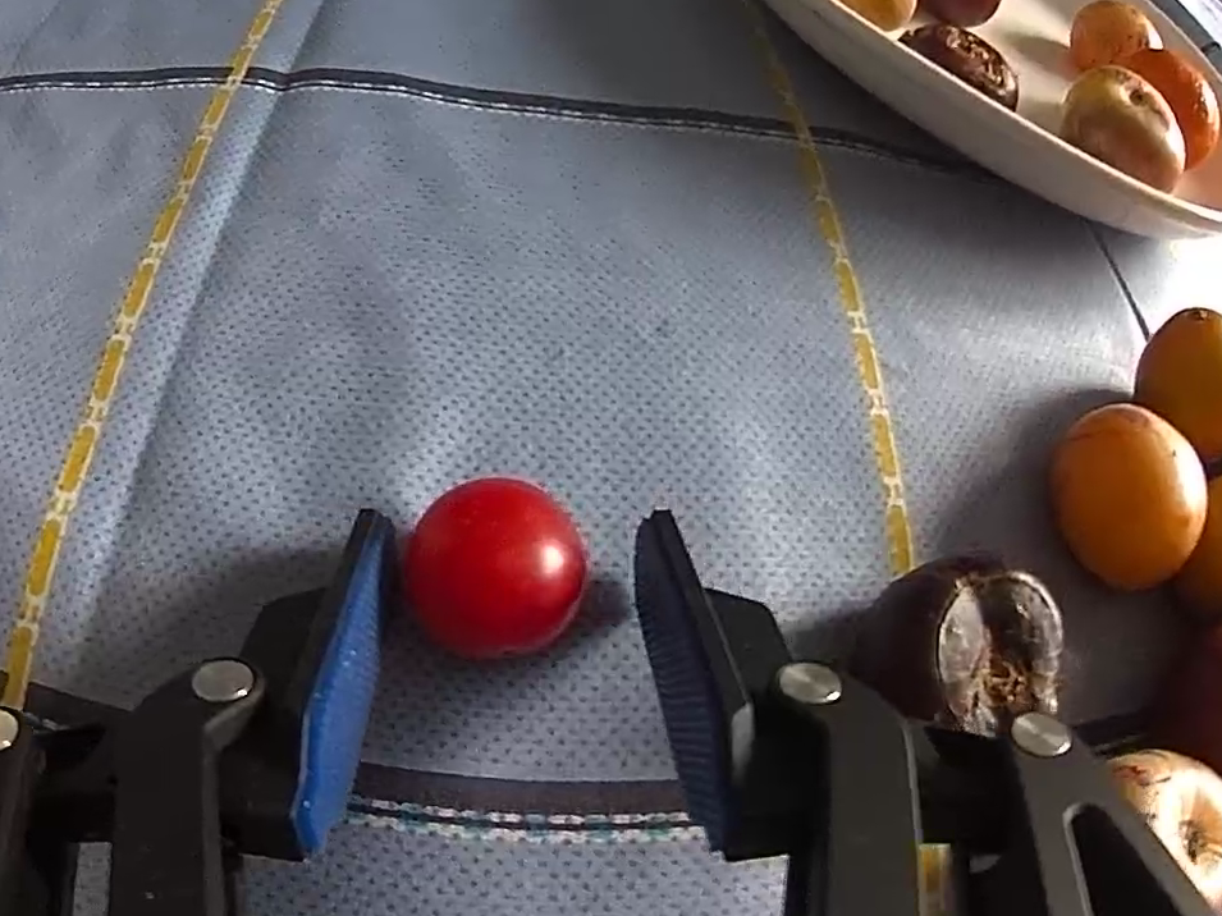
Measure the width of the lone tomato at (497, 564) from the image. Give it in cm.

2.8

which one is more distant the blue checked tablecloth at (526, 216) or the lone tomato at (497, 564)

blue checked tablecloth

